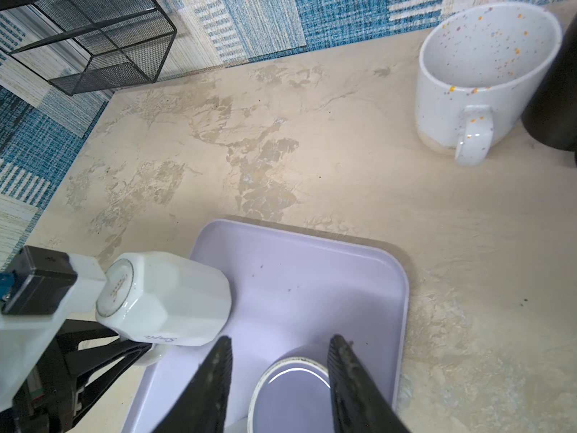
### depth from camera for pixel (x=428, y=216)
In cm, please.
About 25.6 cm

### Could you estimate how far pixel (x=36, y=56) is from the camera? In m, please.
About 0.570 m

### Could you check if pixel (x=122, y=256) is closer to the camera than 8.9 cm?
Nope

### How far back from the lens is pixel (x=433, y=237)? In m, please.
About 0.247 m

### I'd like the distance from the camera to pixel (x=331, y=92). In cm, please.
About 36.8 cm

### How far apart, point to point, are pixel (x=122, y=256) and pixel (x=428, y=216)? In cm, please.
About 30.0 cm

